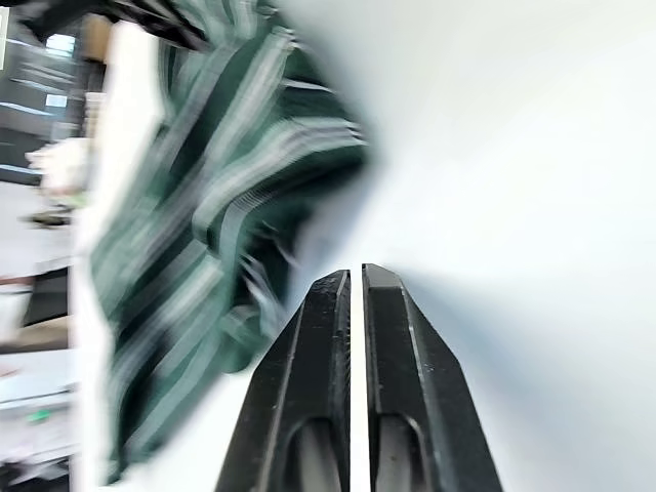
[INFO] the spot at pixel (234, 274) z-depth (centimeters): 12.8
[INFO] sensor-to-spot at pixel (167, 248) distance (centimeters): 21.7
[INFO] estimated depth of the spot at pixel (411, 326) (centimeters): 6.5
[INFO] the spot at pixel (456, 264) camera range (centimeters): 9.0
